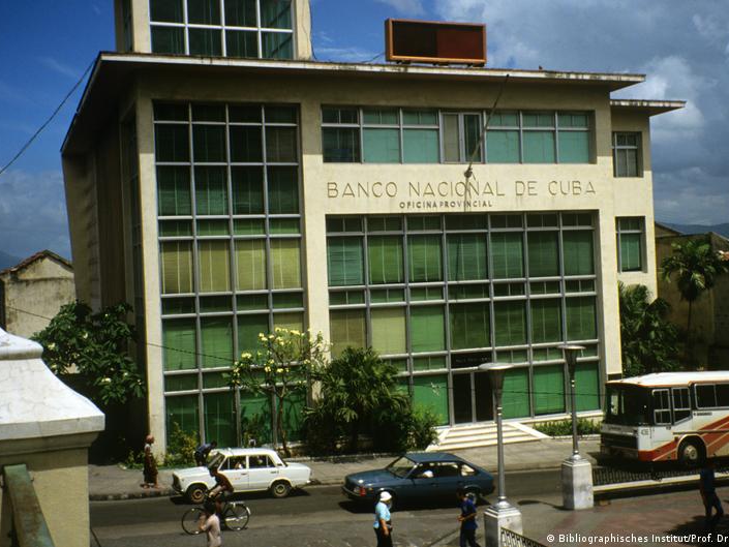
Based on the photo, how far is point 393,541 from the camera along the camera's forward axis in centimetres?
1957

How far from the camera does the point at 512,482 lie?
26101 mm

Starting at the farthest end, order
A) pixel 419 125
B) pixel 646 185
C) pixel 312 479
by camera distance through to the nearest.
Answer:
pixel 646 185 → pixel 419 125 → pixel 312 479

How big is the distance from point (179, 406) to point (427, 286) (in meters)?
10.4

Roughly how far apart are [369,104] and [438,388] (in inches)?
450

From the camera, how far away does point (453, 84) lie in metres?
32.1

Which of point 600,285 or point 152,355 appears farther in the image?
point 600,285

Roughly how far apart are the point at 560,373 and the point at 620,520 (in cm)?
1435

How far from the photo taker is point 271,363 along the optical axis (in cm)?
2838

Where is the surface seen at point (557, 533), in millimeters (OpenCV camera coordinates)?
(4561, 6125, 19103)

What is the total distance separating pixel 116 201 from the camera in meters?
35.2

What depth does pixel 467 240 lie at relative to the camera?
32.7m

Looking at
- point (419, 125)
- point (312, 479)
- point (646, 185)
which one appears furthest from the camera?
point (646, 185)

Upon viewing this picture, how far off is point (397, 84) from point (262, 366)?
11.9 metres

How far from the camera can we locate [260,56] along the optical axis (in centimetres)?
3086

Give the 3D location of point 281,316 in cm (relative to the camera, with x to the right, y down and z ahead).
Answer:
(-305, 160, 3030)

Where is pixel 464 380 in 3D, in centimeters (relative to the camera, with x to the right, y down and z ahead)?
(405, 430, 3281)

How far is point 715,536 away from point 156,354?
18696 millimetres

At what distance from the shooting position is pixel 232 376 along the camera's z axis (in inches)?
1120

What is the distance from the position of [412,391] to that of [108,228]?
1647 cm

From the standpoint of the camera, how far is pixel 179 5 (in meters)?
29.8

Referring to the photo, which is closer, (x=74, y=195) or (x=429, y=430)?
(x=429, y=430)
